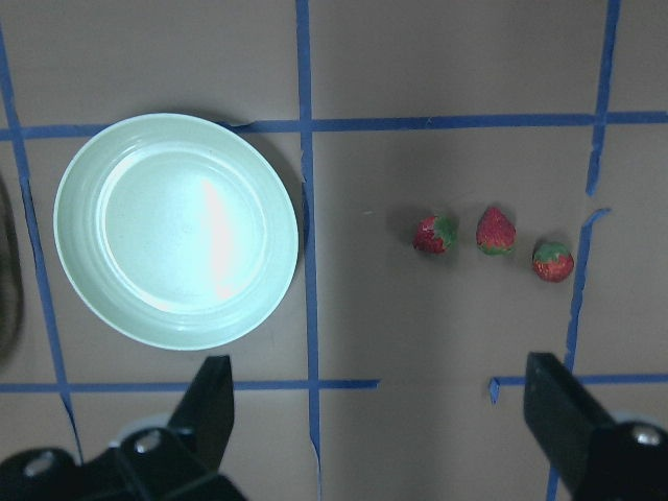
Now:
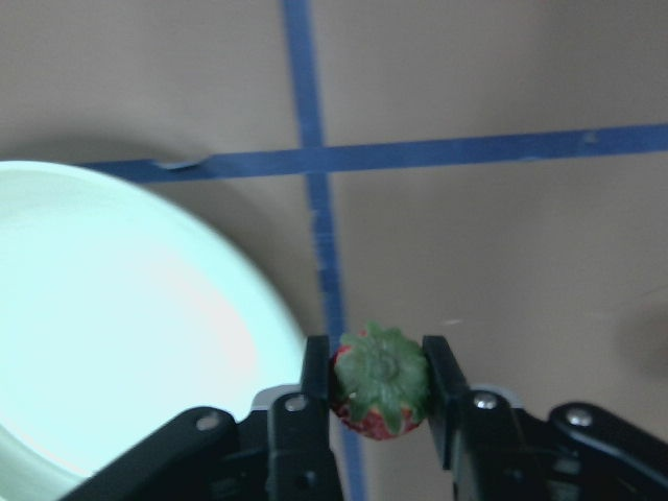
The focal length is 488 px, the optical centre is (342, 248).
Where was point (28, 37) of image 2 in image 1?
[170, 57]
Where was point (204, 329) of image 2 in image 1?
[240, 213]
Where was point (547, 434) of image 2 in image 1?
on the gripper
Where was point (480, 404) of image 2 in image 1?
on the gripper
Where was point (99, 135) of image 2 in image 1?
[198, 106]
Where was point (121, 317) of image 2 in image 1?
[194, 206]
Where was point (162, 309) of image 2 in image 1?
[218, 201]
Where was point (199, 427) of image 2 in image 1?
on the gripper
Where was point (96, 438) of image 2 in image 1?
[166, 285]
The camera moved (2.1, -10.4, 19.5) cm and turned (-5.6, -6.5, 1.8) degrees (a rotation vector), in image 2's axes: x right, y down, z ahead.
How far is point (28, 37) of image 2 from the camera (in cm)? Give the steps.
In image 1: (170, 57)
Lens distortion: small
With the camera's turn undone = (170, 57) rotated by (5.6, 6.5, -1.8) degrees = (218, 12)
Shift in x = 218 − 28 = 190 px
Pixels from centre = 218 − 342 = -124 px
Depth = (focal length × move right − pixels from centre × move ahead) ÷ shift = (488 × 2.1 − (-124) × 19.5) ÷ 190 = (1024.8 − (-2418)) ÷ 190 = 3442.8 ÷ 190 = 18.1 cm
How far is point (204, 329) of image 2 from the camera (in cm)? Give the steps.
In image 1: (240, 213)
Lens distortion: small
With the camera's turn undone = (240, 213) rotated by (5.6, 6.5, -1.8) degrees = (294, 168)
Shift in y = 168 − 329 = -161 px
Pixels from centre = 168 − 248 = -80 px
Depth = (focal length × move down − pixels from centre × move ahead) ÷ shift = (488 × (-10.4) − (-80) × 19.5) ÷ (-161) = (-5075.2 − (-1560)) ÷ (-161) = -3515.2 ÷ (-161) = 21.8 cm
